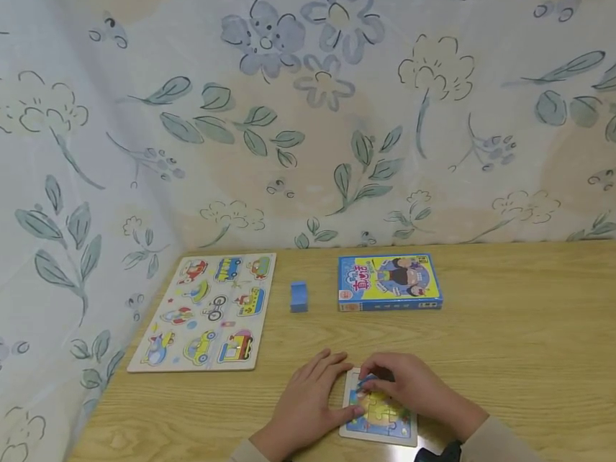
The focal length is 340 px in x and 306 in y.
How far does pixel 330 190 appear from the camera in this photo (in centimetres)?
66.9

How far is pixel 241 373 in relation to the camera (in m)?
0.569

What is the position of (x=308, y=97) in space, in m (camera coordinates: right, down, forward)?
(0.001, -0.235, 0.544)

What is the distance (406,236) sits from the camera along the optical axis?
735 millimetres

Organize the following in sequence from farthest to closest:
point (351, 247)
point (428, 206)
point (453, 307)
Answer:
point (351, 247), point (428, 206), point (453, 307)

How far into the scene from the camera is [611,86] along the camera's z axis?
48.6 cm

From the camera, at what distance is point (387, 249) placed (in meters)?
0.762

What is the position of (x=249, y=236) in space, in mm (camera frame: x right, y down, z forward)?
(-132, 15, 780)

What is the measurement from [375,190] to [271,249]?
0.976 ft

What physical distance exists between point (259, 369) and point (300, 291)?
172 mm

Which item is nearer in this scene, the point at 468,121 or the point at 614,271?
the point at 468,121

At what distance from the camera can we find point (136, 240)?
26.67 inches

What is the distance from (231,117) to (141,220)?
0.971 ft

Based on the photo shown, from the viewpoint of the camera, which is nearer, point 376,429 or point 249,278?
point 376,429

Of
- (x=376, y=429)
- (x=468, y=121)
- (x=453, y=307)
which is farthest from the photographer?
(x=453, y=307)

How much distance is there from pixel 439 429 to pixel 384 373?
0.106 metres

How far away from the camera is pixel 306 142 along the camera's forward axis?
1.970 feet

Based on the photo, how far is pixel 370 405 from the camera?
494mm

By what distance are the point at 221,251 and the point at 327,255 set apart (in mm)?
249

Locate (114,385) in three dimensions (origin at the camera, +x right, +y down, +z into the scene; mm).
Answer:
(-325, 290, 586)

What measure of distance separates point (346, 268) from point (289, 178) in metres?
0.229

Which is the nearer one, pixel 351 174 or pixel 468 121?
pixel 468 121

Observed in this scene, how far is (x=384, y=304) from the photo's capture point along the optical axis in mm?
618
